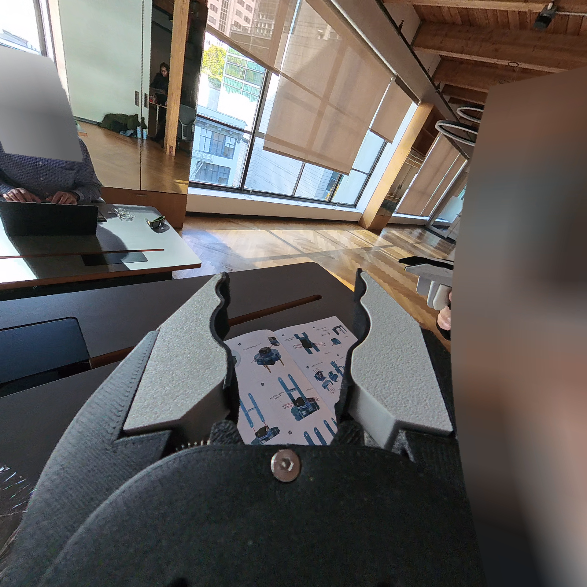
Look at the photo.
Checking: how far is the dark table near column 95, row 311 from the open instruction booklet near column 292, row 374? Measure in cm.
35.7 cm
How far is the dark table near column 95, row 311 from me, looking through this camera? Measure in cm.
42.1 cm
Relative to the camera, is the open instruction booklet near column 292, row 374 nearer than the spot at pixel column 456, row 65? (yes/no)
yes
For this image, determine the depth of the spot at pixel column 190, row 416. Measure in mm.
63 mm
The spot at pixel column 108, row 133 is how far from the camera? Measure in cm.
207.9 cm
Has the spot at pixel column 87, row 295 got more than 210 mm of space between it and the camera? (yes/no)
yes
